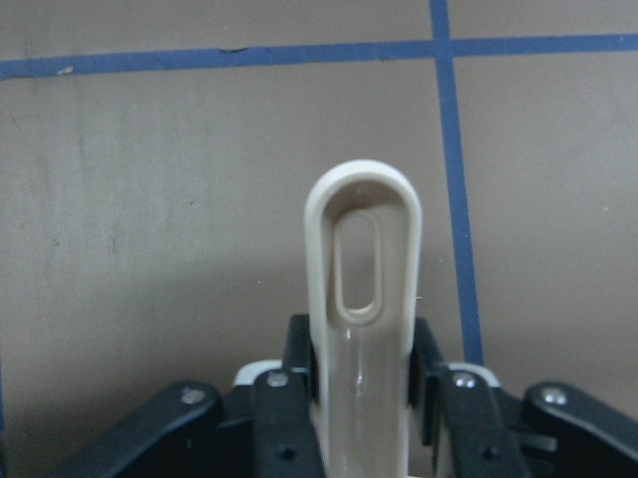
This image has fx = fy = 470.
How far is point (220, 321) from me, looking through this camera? Roughly 22.8 centimeters.
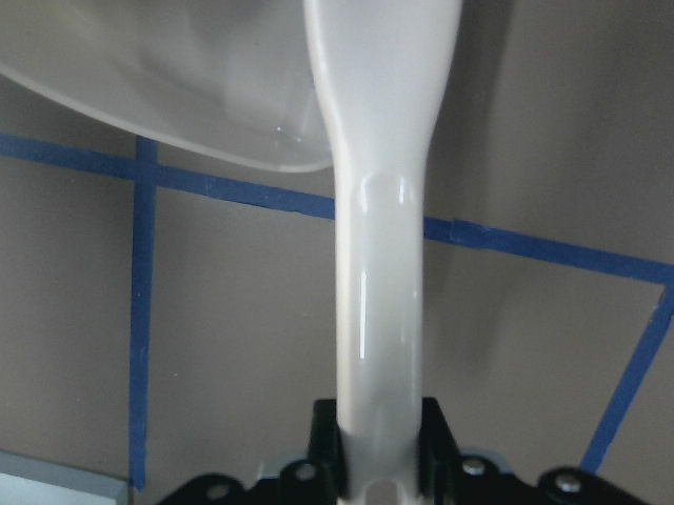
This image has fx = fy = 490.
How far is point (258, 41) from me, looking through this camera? Roughly 18.9 centimeters.
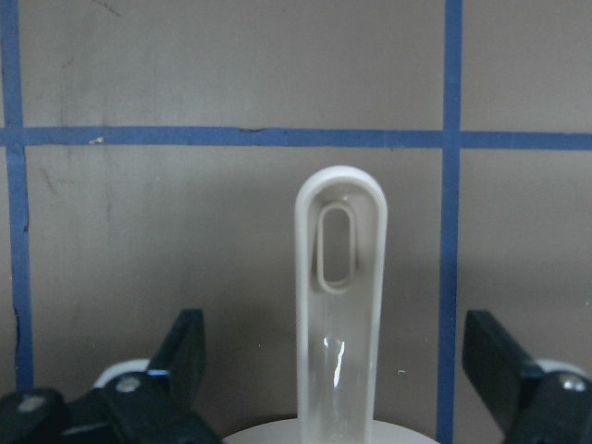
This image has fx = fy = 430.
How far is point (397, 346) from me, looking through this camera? Roughly 24.0 centimeters.
